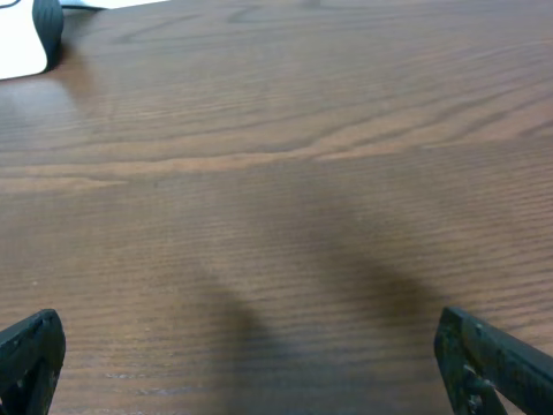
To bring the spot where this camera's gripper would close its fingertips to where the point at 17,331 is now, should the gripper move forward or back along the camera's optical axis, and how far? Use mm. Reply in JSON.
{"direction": "back", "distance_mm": 20}

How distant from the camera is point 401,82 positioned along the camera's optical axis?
33.1cm

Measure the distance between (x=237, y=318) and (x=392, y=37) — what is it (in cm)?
32.6

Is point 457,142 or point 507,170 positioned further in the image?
point 457,142

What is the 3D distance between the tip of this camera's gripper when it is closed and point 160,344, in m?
0.12

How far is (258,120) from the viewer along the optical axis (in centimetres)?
30.9

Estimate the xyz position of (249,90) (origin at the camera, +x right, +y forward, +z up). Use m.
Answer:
(-0.025, 0.340, 0.107)

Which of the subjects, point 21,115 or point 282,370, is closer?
point 282,370

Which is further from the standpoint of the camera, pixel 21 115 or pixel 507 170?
pixel 21 115

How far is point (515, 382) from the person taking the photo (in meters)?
0.07

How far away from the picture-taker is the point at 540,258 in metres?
0.21

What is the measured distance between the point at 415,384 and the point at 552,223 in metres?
0.13

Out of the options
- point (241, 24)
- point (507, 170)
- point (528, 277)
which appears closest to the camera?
point (528, 277)

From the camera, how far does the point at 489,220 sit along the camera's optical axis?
23.1cm

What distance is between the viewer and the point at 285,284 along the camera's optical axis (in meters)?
0.21

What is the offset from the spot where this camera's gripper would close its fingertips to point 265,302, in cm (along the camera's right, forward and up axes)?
(0.2, 10.9, -1.7)

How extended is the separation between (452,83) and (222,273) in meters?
0.25

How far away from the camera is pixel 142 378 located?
180 millimetres

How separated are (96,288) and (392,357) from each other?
0.545ft

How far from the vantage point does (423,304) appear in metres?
0.20

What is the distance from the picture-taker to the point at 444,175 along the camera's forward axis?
25.7 cm

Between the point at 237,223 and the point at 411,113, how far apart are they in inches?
6.58

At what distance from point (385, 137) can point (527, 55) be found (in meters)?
0.17

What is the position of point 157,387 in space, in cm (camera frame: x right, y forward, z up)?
(-5.8, 17.7, -8.8)

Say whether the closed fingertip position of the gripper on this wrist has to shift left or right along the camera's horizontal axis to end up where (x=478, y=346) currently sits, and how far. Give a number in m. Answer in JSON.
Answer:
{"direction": "right", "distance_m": 0.052}

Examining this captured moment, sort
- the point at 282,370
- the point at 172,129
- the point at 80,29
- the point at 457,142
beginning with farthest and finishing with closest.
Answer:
the point at 80,29 > the point at 172,129 > the point at 457,142 > the point at 282,370

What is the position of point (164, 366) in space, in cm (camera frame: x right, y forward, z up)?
(-5.7, 18.3, -8.0)
